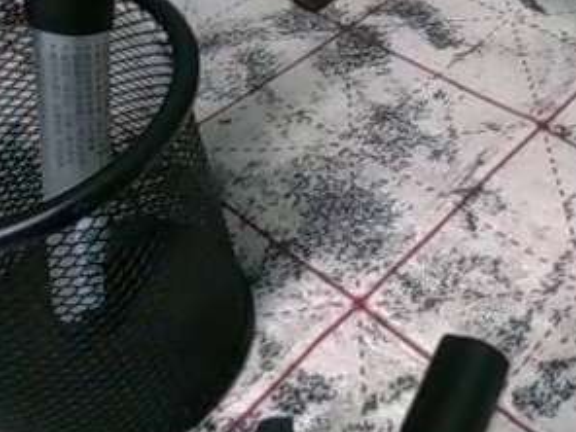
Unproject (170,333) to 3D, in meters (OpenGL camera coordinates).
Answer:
(-0.027, -0.028, -0.190)

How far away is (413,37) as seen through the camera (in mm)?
314

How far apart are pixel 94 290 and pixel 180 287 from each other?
0.085 feet

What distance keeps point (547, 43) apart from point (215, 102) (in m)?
0.136

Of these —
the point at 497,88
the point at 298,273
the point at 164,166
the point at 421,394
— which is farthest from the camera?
the point at 497,88

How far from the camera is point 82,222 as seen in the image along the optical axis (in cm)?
15.1

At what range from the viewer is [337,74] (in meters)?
0.304

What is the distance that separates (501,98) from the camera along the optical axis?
0.929ft

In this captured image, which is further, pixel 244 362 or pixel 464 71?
pixel 464 71

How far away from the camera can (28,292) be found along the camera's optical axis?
158mm

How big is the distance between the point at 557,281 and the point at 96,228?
141 mm

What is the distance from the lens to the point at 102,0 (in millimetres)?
175

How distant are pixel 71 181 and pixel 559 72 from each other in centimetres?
19.0

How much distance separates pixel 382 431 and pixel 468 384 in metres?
0.028

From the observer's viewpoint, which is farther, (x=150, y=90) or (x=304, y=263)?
(x=304, y=263)

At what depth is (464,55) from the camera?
302 mm

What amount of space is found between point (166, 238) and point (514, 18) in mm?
206

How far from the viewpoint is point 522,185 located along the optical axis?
25.4 centimetres

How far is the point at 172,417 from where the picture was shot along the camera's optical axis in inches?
8.24

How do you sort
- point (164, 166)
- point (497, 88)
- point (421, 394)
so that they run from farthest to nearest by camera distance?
point (497, 88) > point (421, 394) > point (164, 166)

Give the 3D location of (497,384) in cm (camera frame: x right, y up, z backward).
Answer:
(5.6, -4.5, -19.9)

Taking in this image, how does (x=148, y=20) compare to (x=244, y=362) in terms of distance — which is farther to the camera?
(x=244, y=362)

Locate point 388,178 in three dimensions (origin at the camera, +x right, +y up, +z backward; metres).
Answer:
(0.035, 0.013, -0.265)
